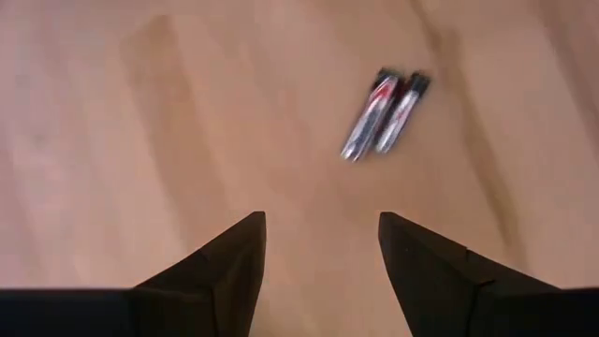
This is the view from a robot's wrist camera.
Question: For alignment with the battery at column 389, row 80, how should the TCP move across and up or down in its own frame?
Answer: 1.4 inches right / 1.8 inches up

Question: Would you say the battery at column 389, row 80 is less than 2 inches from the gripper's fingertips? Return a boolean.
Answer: False

